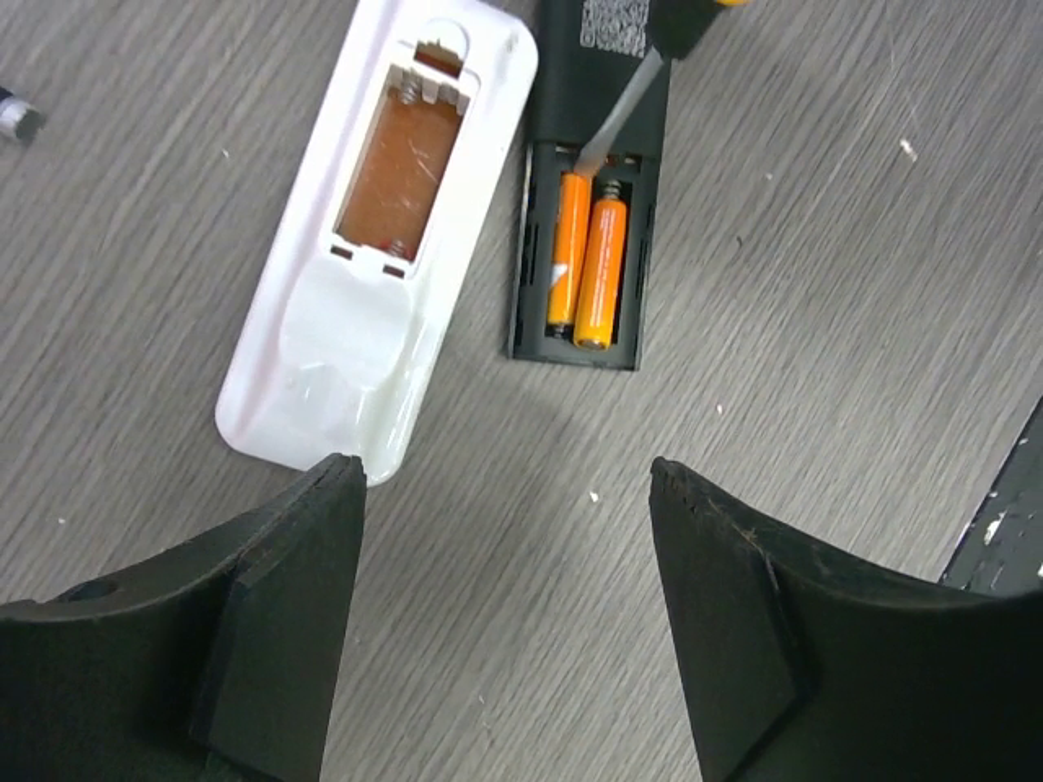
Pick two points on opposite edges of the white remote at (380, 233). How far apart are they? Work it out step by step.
Physical span ≈ 4.7 cm
Edge pixels: (287, 201), (467, 263)
Span in the image = √((467 - 287)² + (263 - 201)²) = 190 px
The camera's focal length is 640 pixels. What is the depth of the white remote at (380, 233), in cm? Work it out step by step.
Depth = focal length × physical span / span in the image = 640 × 4.7 / 190 = 15.8 cm
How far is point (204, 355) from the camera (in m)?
0.17
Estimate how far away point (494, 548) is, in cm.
19.0
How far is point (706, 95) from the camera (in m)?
0.20
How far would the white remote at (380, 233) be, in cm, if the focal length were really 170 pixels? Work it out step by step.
Depth = focal length × physical span / span in the image = 170 × 4.7 / 190 = 4.2 cm
